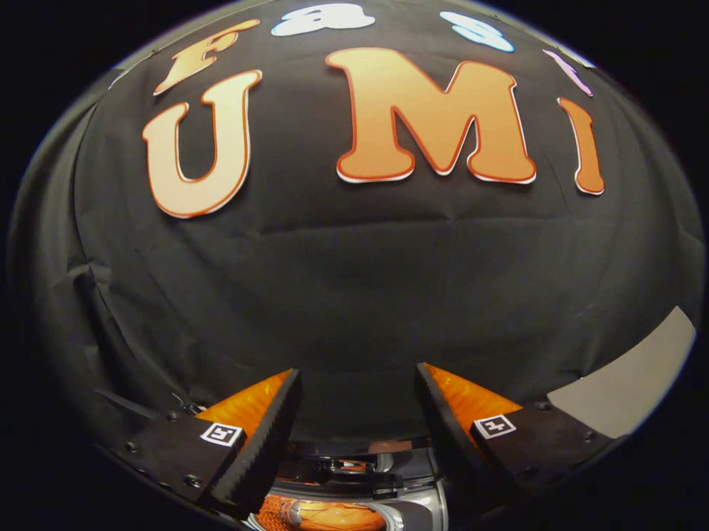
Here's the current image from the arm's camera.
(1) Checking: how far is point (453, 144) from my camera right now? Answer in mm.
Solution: Maybe 313 mm.
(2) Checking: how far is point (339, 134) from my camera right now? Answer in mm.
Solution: Maybe 314 mm.
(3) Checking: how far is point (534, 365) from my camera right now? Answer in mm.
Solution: Maybe 430 mm.
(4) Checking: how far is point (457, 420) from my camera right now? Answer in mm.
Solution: Maybe 73 mm.
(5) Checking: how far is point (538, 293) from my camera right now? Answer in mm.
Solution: Maybe 389 mm.
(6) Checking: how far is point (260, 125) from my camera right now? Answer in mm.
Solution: Maybe 307 mm.
